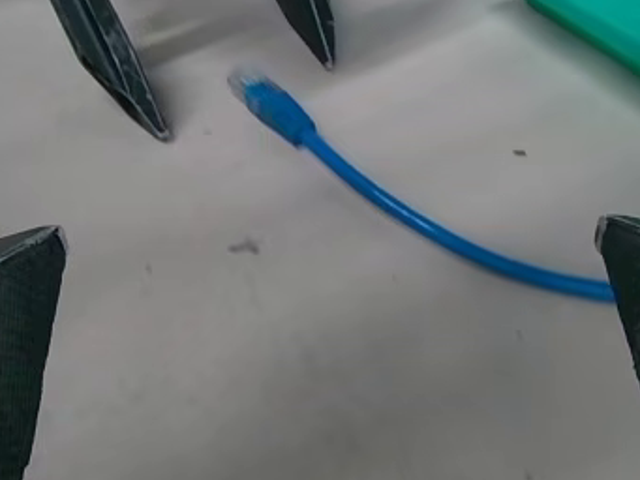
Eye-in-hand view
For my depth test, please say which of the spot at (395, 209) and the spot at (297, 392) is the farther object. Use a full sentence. Of the pair the spot at (395, 209) and the spot at (297, 392), the one farther out is the spot at (395, 209).
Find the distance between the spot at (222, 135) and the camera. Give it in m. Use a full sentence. As far as I can tell, the spot at (222, 135) is 0.237 meters from the camera.
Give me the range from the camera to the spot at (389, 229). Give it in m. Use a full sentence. Along the camera's viewing axis, the spot at (389, 229) is 0.210 meters out.
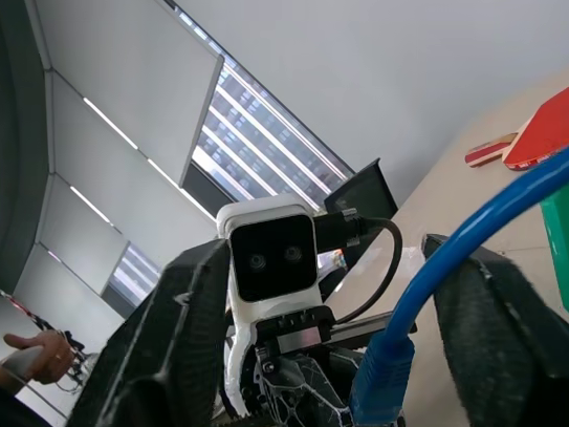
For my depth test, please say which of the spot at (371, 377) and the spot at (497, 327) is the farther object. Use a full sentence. Of the pair the spot at (371, 377) and the spot at (497, 327), the one farther out is the spot at (371, 377).
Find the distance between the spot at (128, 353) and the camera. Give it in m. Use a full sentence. As far as I can tell, the spot at (128, 353) is 0.063 meters from the camera.
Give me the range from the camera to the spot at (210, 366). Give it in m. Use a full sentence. Along the camera's viewing axis, the spot at (210, 366) is 0.076 meters out.
